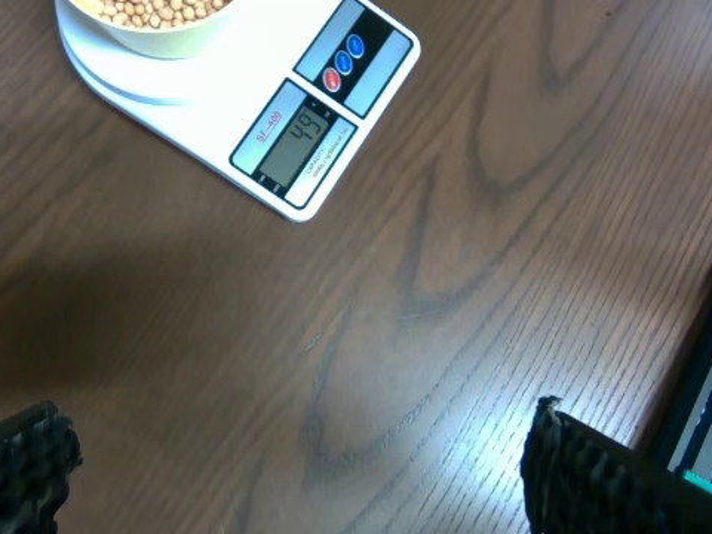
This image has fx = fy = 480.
(1) what's the forward distance to the scale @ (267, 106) from the fingertips along the tool axis
Options: 37 cm | 57 cm | 24 cm | 87 cm
Solution: 24 cm
(2) I'm trying to aim at the scale — tell me the sideways and up/down shift.
Options: left by 2 cm and down by 3 cm | left by 2 cm and up by 3 cm | right by 2 cm and up by 3 cm | right by 2 cm and down by 3 cm
Solution: left by 2 cm and up by 3 cm
(3) Along the gripper's pointing direction, would the bowl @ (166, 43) lie beyond a 40 cm advance?
Options: Yes | No
Solution: No
(4) In this image, is the display less than 40 cm from the tips of the fingers?
Options: Yes | No
Solution: Yes
